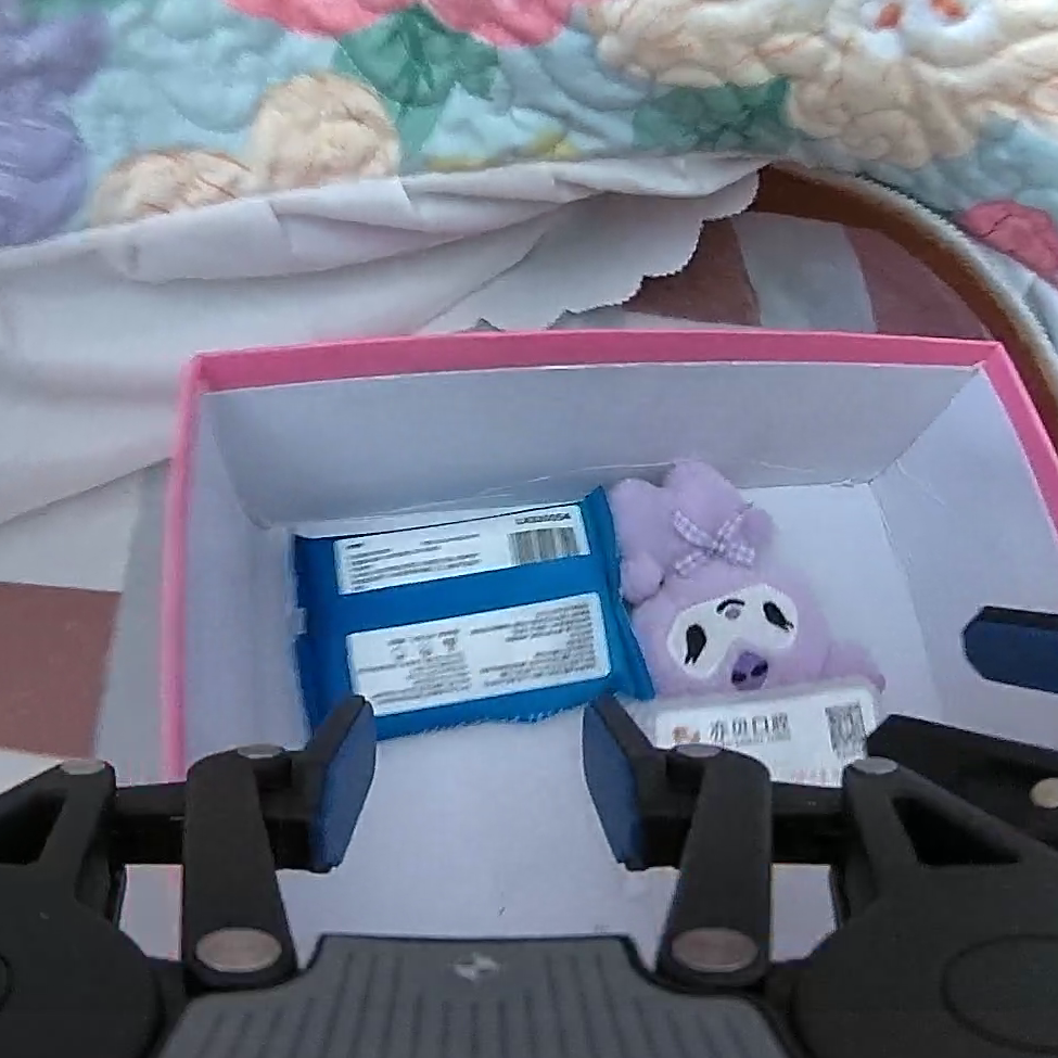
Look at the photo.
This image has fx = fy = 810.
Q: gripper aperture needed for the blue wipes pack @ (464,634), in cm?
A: 7.1 cm
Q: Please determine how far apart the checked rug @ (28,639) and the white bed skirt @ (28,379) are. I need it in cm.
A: 10.3 cm
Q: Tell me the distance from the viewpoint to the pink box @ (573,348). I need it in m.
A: 0.236 m
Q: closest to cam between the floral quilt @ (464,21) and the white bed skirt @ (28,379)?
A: the floral quilt
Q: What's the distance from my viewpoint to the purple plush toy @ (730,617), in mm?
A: 269 mm
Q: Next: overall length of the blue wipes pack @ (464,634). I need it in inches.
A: 4.5 in
